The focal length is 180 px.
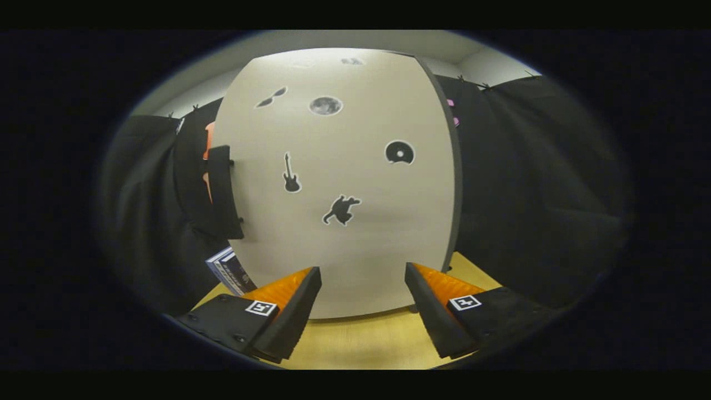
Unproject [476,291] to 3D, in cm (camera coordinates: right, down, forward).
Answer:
(7.2, 5.9, 8.4)

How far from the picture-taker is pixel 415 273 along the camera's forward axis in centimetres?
12.7

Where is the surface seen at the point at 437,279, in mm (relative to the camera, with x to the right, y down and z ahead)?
(54, 57, 109)

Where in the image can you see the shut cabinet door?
[338,183]

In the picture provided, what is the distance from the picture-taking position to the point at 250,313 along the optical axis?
61mm

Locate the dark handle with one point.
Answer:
(224, 191)

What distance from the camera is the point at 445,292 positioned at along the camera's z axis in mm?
91

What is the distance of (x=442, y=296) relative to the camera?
0.285 feet

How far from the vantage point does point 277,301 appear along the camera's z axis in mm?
85

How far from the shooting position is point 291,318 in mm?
72

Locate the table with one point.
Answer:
(355,339)

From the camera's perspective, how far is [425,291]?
3.85 inches

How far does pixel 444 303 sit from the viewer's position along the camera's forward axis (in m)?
0.079

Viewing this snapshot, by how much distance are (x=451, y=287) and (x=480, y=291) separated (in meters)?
0.020
